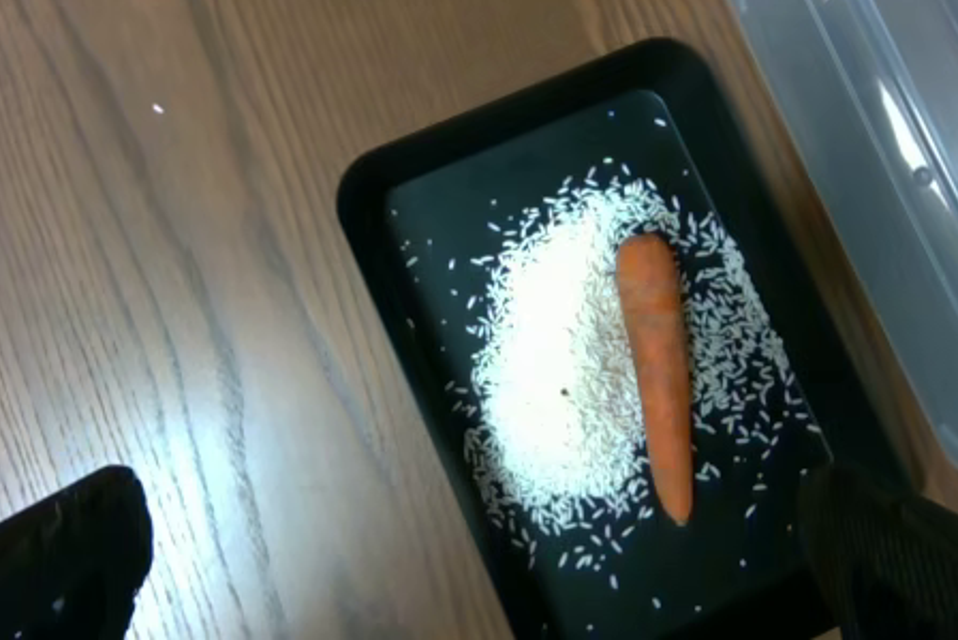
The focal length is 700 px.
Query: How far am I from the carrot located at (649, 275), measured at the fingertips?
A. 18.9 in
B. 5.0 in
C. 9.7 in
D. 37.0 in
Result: C.
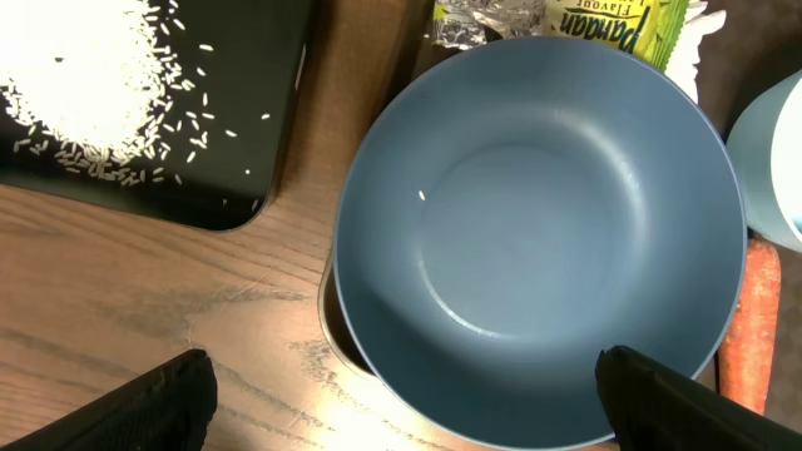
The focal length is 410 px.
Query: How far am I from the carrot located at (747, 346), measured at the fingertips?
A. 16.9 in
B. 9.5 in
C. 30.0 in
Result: B.
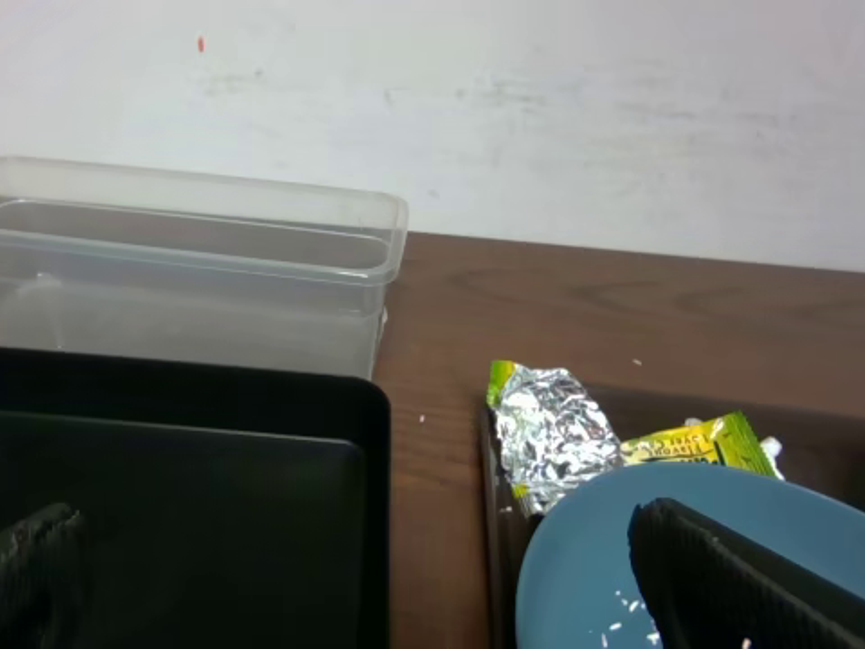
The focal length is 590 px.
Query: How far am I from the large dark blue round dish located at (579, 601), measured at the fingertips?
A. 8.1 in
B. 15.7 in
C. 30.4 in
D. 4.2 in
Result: A.
